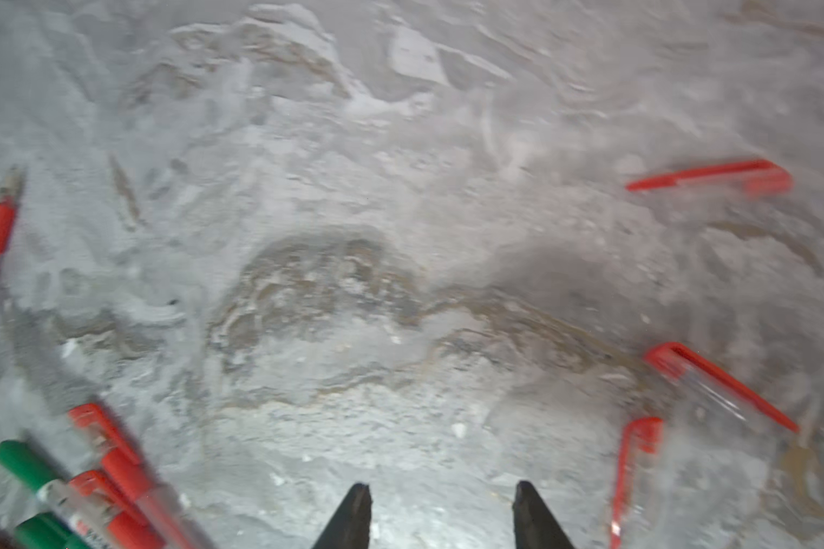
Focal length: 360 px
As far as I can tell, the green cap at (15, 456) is 0.217 metres from the camera.
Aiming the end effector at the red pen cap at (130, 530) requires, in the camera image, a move down.
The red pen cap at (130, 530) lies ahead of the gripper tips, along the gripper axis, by 0.056 metres.
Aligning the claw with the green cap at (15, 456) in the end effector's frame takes 0.259 metres left and 0.089 metres down.
